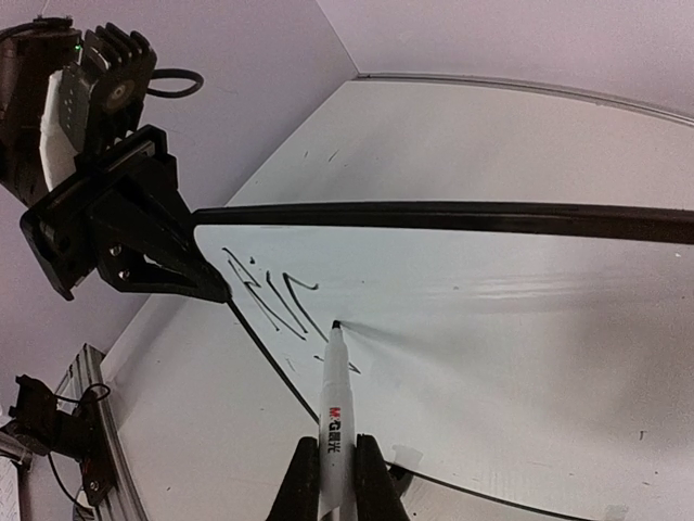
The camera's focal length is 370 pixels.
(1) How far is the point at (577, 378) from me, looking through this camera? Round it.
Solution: 0.10 m
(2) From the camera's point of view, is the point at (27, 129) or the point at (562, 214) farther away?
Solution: the point at (27, 129)
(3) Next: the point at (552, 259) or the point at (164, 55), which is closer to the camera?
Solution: the point at (552, 259)
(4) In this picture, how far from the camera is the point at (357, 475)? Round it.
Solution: 0.07 m
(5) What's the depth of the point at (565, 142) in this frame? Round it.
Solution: 0.34 m
